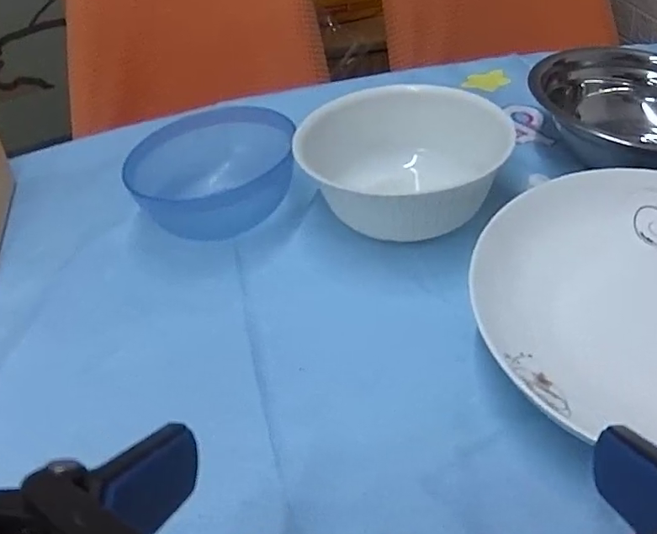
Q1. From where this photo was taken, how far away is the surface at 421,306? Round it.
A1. Around 29 cm.

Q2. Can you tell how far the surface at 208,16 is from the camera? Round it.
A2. 80 cm from the camera.

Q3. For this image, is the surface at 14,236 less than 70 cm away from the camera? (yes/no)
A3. Yes.

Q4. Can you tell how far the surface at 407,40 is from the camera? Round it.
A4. About 85 cm.

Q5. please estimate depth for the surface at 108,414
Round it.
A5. Somewhere near 26 cm.

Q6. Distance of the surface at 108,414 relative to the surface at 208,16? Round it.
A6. Around 67 cm, point to point.

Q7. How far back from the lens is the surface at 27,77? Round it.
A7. Roughly 131 cm.

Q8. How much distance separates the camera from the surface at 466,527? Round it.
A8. It's roughly 20 cm from the lens.

